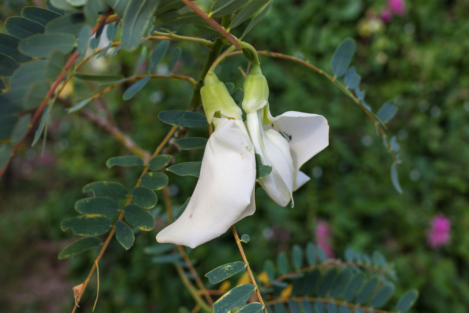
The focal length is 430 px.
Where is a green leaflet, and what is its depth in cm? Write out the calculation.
Pixel: (79, 247)
Edge pixels: (58, 255), (100, 239)
Apparent span = √((100 - 58)² + (255 - 239)²) = 45 px
Real span ≈ 2.3 cm
Distance from the camera = focal length · real span / apparent span = 430 · 2.3 / 45 = 22.0 cm
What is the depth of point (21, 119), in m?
0.182
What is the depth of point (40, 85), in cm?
17.8
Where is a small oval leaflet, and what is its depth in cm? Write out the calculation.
Pixel: (46, 44)
Edge pixels: (18, 48), (76, 41)
Apparent span = √((76 - 18)² + (48 - 41)²) = 58 px
Real span ≈ 2.5 cm
Distance from the camera = focal length · real span / apparent span = 430 · 2.5 / 58 = 18.5 cm
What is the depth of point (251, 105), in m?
0.209
